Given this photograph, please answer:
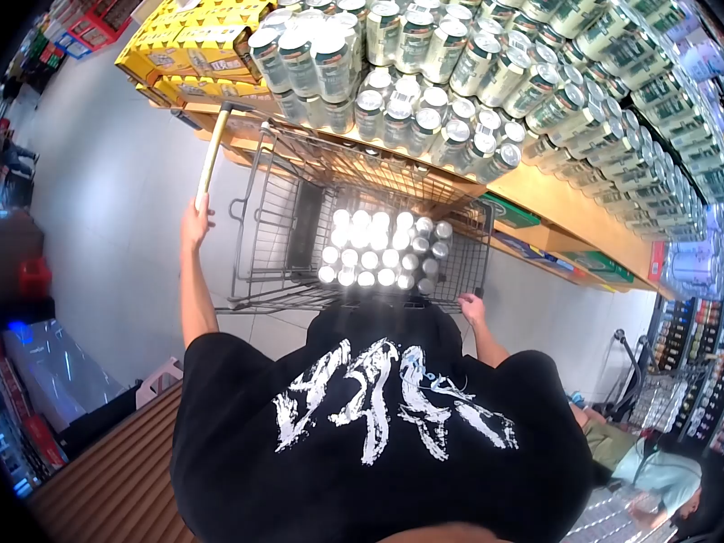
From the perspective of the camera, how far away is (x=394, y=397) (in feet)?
1.059

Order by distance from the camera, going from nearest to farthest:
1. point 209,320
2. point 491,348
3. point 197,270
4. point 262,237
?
1. point 209,320
2. point 197,270
3. point 491,348
4. point 262,237

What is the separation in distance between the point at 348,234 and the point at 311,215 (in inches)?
5.43

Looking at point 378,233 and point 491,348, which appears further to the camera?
point 378,233

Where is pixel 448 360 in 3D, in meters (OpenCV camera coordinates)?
(0.161, 0.169, 0.488)

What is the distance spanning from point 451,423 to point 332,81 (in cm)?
56.5

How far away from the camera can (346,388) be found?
0.956ft

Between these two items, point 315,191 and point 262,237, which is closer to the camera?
point 315,191

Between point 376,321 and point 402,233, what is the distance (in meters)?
0.380

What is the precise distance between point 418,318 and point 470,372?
0.175 metres

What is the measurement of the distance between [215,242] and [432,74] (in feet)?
5.279

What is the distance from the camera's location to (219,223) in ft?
5.217

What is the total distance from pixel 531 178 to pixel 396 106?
17.90 inches

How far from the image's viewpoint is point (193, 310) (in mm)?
406

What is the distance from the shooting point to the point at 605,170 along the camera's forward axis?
482mm

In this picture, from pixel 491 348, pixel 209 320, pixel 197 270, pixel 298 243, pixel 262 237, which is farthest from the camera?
pixel 262 237

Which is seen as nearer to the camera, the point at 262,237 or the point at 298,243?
the point at 298,243

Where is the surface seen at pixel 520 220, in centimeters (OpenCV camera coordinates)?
(59.9, -19.7, 92.0)

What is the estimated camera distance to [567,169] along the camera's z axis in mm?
580

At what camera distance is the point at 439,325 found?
0.598 m

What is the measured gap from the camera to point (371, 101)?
0.512 meters

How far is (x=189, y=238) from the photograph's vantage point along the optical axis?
47.8 centimetres

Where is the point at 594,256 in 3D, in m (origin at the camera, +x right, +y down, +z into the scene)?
(0.915, -0.060, 0.809)
